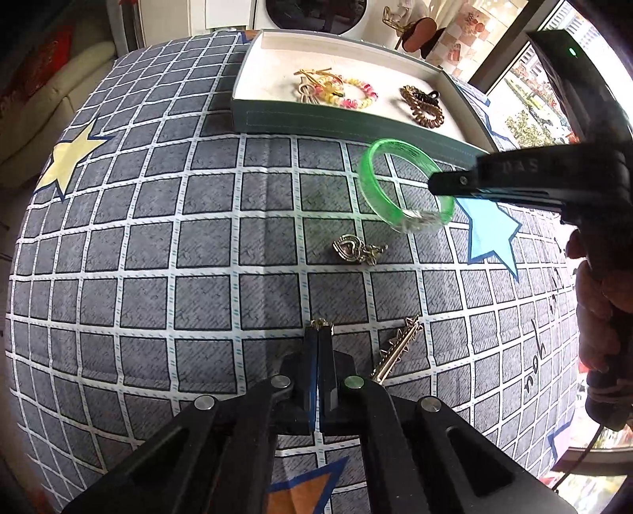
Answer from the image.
pixel (144, 94) depth value (mm)	196
pixel (144, 102) distance from lens (mm)	193
3D distance between pixel (144, 94) and pixel (144, 102) (mm)	23
